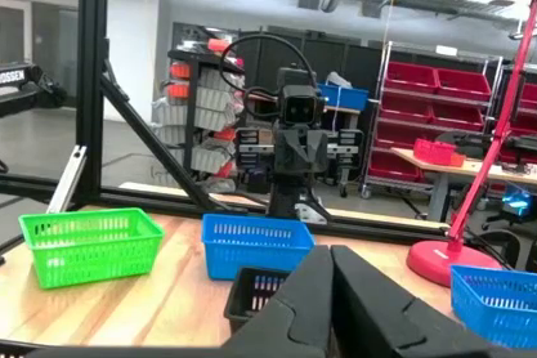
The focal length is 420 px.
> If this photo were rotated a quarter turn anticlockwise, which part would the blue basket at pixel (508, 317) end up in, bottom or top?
Top
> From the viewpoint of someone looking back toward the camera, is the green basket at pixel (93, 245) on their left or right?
Right
